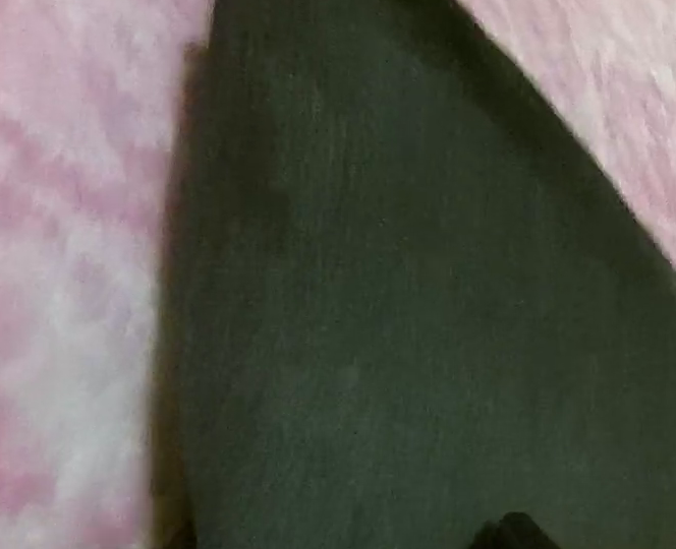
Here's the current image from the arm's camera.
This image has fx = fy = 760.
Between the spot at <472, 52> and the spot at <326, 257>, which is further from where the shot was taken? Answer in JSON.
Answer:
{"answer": "spot at <472, 52>"}
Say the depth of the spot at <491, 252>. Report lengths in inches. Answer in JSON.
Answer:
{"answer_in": 7.7}
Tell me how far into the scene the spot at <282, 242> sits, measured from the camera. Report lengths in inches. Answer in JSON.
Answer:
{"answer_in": 6.0}
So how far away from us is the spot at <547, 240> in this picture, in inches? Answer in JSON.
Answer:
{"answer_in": 8.4}
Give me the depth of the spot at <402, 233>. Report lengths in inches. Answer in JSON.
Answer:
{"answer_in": 6.8}
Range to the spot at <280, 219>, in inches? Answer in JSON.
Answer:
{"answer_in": 6.0}
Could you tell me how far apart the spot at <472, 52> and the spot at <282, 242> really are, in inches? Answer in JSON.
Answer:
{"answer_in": 3.4}
